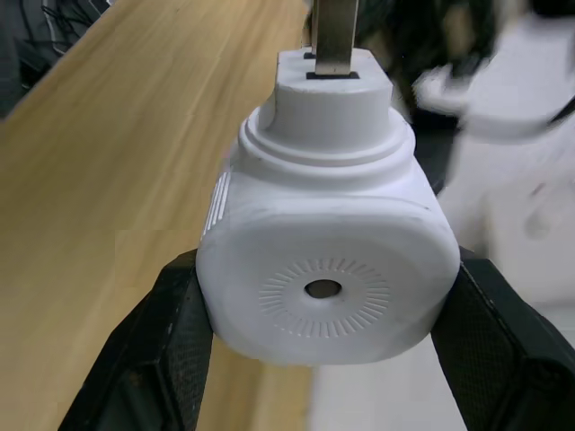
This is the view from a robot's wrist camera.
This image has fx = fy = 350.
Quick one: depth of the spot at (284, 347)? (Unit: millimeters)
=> 89
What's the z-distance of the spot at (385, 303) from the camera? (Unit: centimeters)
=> 8.1
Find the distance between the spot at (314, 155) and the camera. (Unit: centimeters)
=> 6.5
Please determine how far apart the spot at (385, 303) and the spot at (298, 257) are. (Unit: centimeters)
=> 2.5
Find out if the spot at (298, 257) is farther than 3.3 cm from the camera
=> yes
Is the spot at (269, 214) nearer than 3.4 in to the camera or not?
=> yes
